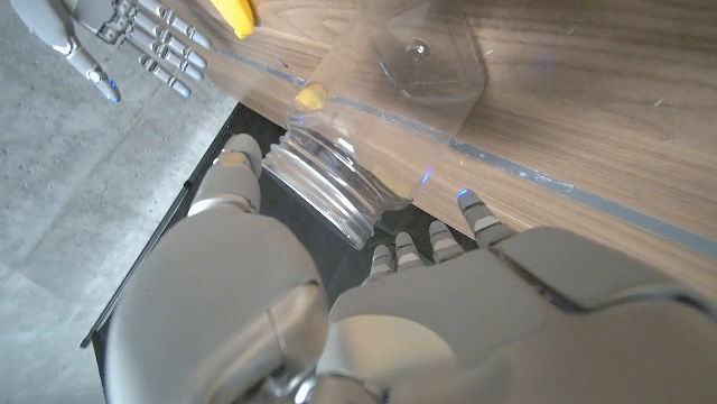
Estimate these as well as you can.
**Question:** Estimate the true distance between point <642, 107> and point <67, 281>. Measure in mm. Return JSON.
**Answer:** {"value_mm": 1301}

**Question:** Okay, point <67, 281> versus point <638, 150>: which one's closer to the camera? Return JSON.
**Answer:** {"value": "point <638, 150>"}

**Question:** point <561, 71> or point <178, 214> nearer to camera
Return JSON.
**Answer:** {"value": "point <561, 71>"}

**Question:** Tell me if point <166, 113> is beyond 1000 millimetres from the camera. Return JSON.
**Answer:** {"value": false}

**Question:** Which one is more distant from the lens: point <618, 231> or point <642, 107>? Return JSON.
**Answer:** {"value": "point <618, 231>"}

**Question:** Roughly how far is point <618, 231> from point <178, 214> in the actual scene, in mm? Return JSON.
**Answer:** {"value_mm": 1054}

